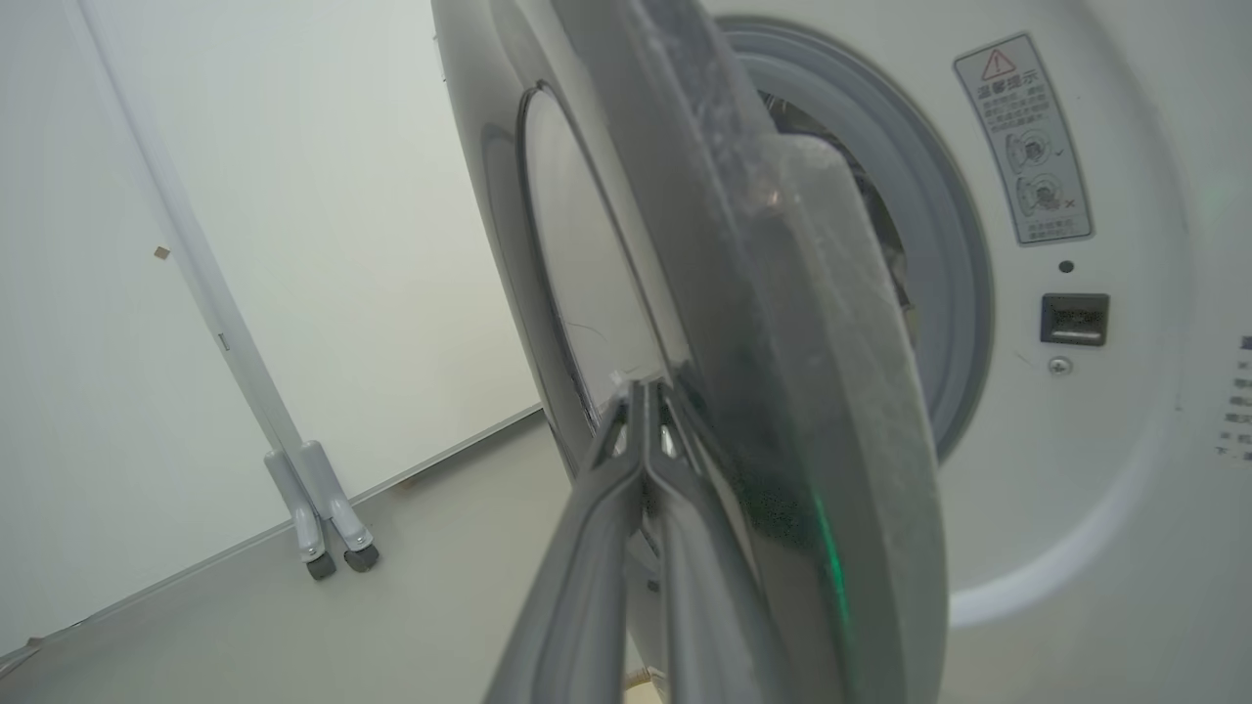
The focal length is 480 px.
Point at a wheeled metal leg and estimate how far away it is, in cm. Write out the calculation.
Pixel: (363, 553)
Edge pixels: (304, 443), (369, 569)
Apparent size = sqrt((369 - 304)^2 + (569 - 443)^2) = 142 px
Actual size: about 28.2 cm
Distance = focal length * actual size / apparent size = 480 * 28.2 / 142 = 95.3 cm
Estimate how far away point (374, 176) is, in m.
0.958
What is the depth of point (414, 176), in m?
1.002
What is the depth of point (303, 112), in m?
0.873
